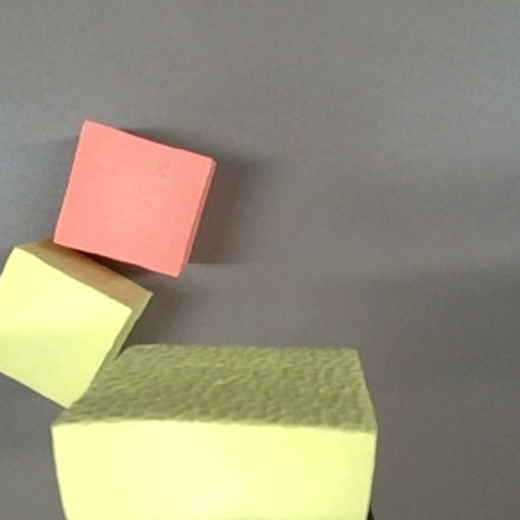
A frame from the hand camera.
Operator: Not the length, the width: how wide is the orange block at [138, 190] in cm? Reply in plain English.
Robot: A gripper closing on the orange block at [138, 190] needs an opening of about 6.3cm.
